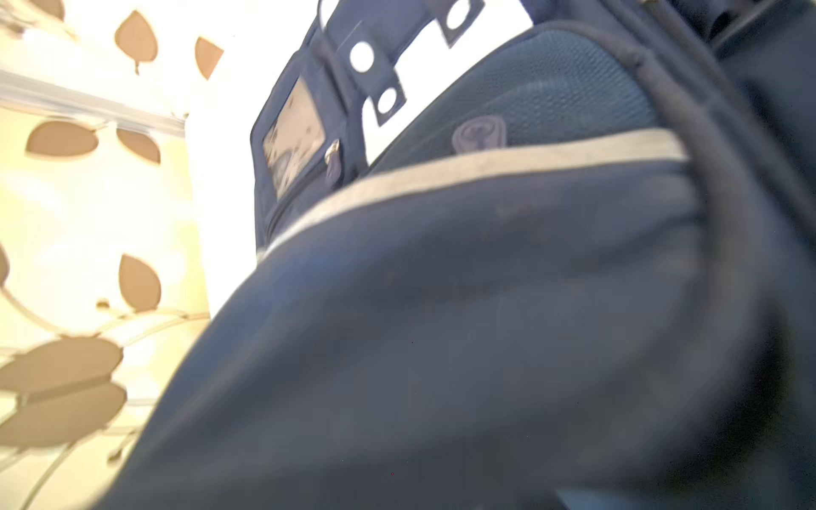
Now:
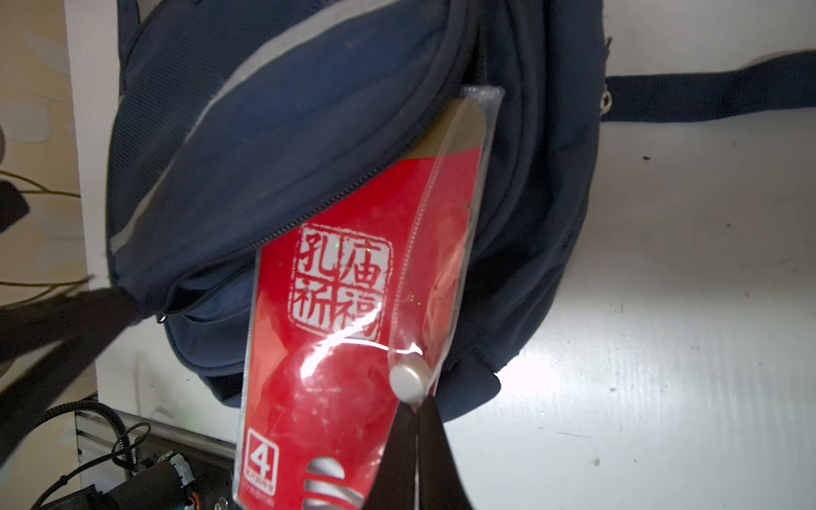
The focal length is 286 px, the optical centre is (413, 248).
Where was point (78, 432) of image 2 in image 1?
out of view
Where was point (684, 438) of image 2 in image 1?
out of view
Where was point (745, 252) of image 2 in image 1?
out of view
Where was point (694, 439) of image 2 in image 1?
out of view
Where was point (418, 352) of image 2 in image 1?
out of view
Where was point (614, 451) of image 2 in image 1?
out of view
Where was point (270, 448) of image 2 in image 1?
out of view
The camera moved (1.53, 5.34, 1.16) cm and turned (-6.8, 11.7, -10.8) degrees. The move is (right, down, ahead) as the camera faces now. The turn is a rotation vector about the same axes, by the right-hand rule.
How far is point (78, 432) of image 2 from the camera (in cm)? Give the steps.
Same point in image 1: out of view, so can't triangulate
Depth ≈ 46.6 cm
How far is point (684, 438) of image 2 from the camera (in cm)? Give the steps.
Same point in image 1: out of view, so can't triangulate
Depth ≈ 15.5 cm
